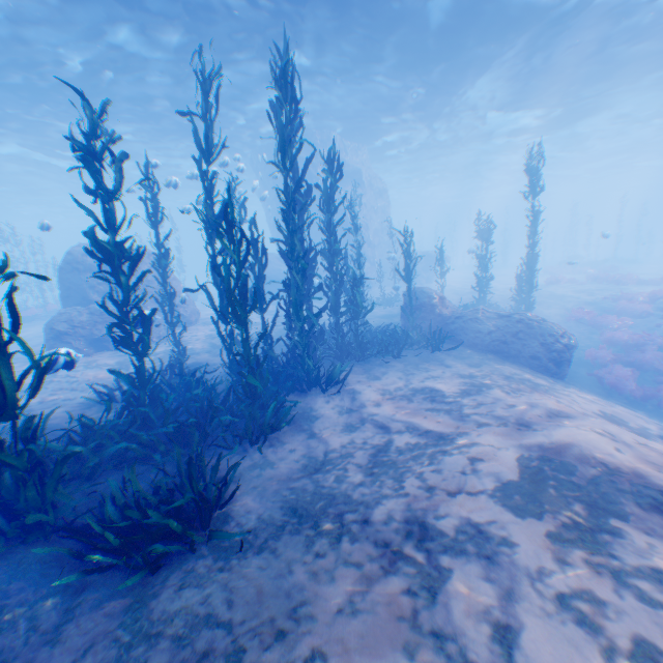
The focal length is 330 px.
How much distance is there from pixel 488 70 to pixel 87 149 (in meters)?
21.4

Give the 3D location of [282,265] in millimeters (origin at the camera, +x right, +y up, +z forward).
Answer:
(-3908, 5224, 26328)

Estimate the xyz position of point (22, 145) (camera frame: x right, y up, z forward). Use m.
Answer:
(-22.90, 13.77, 24.55)

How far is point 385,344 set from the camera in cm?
1064

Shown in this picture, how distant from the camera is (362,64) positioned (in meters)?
16.9

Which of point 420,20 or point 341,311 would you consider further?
point 420,20

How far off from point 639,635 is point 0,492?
7.12m

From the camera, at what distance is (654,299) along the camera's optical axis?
1767cm

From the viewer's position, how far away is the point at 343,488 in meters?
4.52

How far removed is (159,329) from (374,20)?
1622 cm

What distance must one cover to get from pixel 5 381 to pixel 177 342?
6495mm

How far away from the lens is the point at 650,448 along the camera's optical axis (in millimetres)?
4281

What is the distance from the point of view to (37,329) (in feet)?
68.2

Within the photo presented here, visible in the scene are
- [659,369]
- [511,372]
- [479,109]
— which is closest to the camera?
[511,372]

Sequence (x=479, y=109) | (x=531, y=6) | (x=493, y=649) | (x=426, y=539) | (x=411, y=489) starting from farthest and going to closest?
(x=479, y=109), (x=531, y=6), (x=411, y=489), (x=426, y=539), (x=493, y=649)

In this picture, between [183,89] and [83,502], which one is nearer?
[83,502]

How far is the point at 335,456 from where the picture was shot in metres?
5.61

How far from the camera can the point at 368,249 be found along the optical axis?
1113 inches

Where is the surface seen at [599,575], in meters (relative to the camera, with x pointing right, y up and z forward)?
(2.03, -1.85, 2.52)

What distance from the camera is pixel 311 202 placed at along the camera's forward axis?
30.1 ft

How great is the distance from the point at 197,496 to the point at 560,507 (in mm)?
4243

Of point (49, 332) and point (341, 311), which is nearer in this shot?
point (341, 311)

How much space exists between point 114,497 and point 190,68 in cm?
1956
